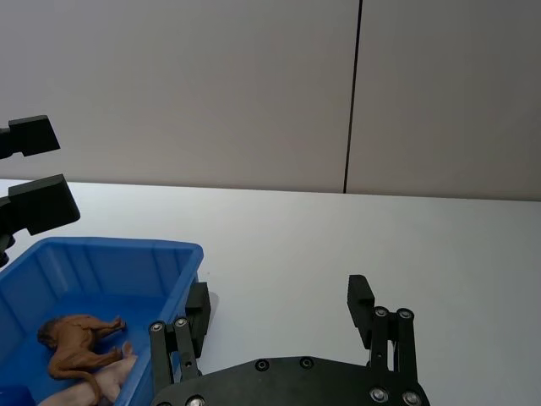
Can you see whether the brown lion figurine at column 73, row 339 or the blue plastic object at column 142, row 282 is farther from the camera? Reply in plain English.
The blue plastic object, it's more distant.

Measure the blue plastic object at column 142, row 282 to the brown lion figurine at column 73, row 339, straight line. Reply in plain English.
Approximately 8.7 cm.

